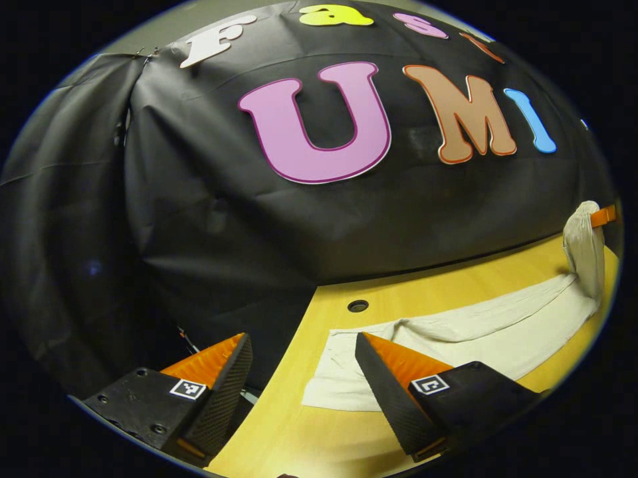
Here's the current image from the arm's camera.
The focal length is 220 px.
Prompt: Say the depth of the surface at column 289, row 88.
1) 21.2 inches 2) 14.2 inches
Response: 2

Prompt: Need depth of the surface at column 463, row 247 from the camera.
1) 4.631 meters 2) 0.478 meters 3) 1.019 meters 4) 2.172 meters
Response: 2

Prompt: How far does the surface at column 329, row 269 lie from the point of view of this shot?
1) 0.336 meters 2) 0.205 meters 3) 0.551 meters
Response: 3

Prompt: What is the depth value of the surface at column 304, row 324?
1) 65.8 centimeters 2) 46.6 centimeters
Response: 2

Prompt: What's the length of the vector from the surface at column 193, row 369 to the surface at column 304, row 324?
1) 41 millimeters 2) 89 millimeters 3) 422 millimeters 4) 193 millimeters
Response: 3

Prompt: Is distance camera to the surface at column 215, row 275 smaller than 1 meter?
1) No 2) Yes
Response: 2

